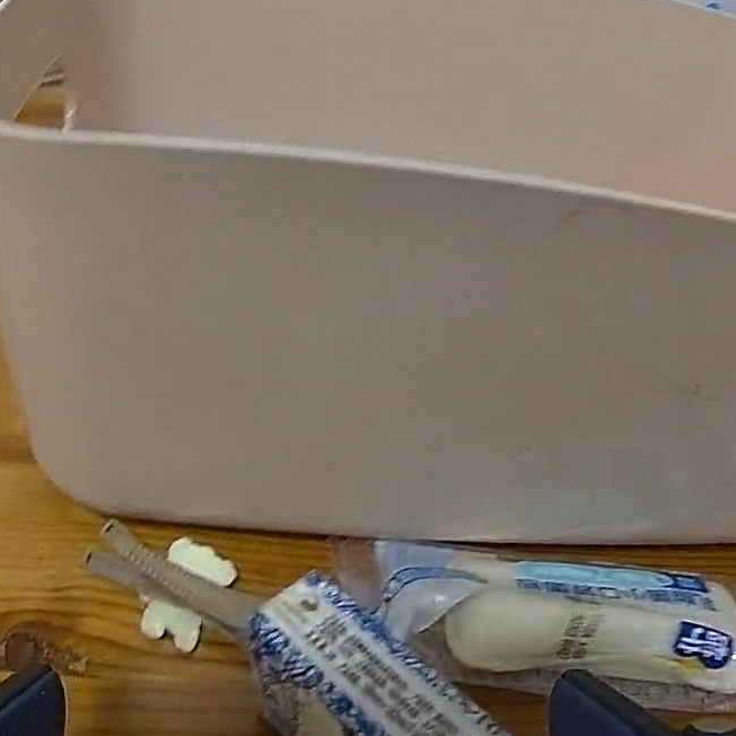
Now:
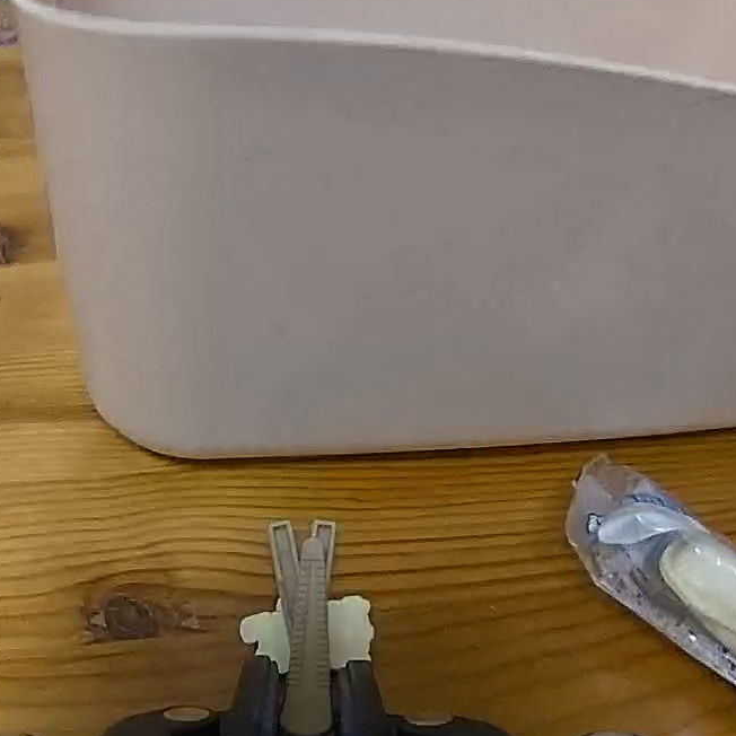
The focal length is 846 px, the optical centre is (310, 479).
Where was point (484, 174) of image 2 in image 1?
[346, 279]
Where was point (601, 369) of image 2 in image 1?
[507, 475]
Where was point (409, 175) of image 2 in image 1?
[271, 276]
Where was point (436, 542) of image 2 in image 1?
hidden
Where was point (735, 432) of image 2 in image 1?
[685, 549]
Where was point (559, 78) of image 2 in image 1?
[411, 187]
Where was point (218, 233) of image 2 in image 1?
[103, 317]
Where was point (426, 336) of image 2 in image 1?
[313, 428]
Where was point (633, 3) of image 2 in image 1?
[661, 92]
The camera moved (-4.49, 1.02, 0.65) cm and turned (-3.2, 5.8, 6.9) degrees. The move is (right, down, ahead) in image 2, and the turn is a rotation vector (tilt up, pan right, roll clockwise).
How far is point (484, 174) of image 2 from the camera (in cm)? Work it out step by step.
Match in image 1: (346, 279)
Lens distortion: too large to triangulate
Estimated depth ≈ 14.2 cm
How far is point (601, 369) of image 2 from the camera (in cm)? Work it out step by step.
Match in image 1: (507, 475)
Lens distortion: too large to triangulate
Estimated depth ≈ 19.6 cm
